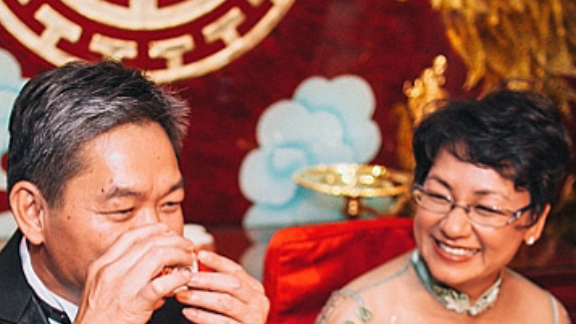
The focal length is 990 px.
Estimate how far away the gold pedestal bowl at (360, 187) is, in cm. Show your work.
Edges: (295, 182), (411, 182)
Actual span ≈ 32.9 cm
Apparent span = 411 - 295 = 116 px
Distance from the camera = focal length · actual span / apparent span = 990 · 32.9 / 116 = 280.8 cm
